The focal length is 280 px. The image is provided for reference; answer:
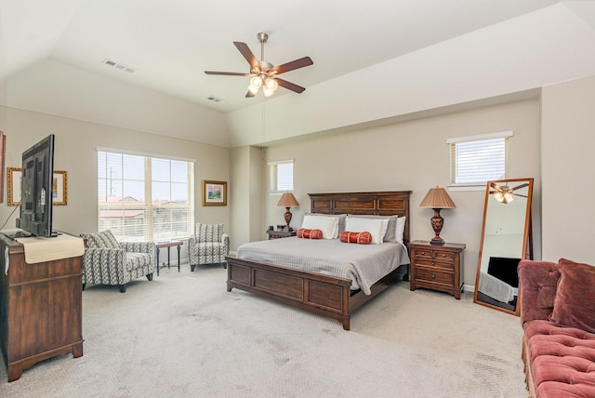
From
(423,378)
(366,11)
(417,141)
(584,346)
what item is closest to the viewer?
(584,346)

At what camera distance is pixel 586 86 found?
3.15m

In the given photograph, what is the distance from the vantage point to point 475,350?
2.62 m

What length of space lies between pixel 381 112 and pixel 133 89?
4291mm

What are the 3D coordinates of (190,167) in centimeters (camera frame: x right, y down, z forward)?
(-249, -72, 654)

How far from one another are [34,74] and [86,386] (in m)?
4.27

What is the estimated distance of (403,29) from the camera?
3252 mm

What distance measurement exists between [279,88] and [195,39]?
5.77 feet

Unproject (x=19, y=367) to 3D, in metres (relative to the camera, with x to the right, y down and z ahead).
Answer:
(-2.17, 1.32, 2.20)

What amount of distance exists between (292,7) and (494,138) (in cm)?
332

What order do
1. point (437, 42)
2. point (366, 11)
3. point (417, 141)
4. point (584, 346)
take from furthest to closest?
point (417, 141), point (437, 42), point (366, 11), point (584, 346)

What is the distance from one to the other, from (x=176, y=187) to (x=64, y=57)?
9.80 ft

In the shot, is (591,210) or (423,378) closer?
(423,378)

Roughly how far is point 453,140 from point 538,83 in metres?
1.23

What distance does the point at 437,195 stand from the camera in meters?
4.22

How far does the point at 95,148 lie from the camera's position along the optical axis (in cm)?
497

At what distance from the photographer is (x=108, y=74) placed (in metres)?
4.49

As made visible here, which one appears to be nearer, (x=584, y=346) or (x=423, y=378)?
(x=584, y=346)

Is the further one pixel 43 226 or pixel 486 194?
pixel 486 194

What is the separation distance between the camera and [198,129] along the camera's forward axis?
6.31m

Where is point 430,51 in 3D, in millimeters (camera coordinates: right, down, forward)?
(1721, -1901, 3633)

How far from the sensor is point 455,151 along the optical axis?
4473 millimetres

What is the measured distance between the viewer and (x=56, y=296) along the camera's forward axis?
7.84 feet
